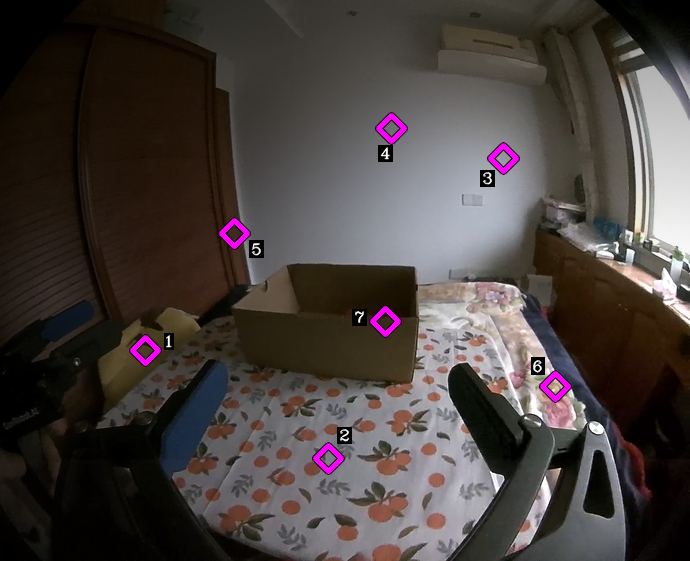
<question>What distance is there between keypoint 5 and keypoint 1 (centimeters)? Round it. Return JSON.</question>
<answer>{"answer_cm": 175}</answer>
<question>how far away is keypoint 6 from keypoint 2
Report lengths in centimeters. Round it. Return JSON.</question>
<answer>{"answer_cm": 76}</answer>
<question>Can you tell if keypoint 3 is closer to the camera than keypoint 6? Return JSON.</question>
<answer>{"answer": false}</answer>
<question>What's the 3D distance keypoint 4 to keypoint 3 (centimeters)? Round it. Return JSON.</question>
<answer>{"answer_cm": 91}</answer>
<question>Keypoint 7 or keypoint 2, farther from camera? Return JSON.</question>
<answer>{"answer": "keypoint 7"}</answer>
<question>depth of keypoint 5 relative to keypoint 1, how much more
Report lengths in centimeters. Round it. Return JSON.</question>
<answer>{"answer_cm": 158}</answer>
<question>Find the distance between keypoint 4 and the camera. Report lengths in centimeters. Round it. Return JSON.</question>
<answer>{"answer_cm": 174}</answer>
